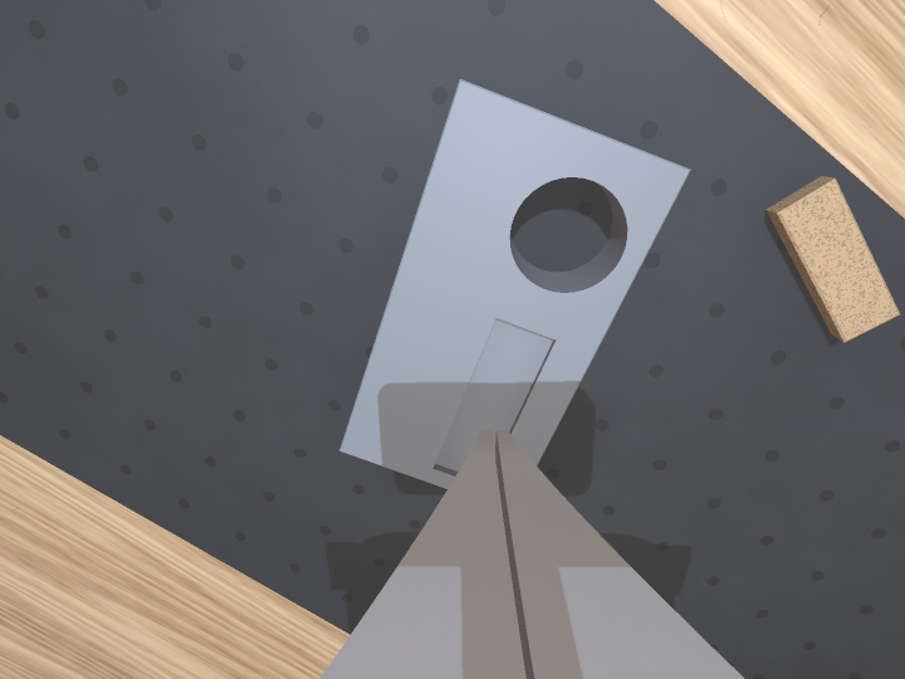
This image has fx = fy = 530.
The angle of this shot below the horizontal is 67°.
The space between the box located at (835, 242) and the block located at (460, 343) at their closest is 3.6cm.
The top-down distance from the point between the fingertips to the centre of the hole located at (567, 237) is 4.4cm.
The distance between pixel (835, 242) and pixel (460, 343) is 12.3cm.
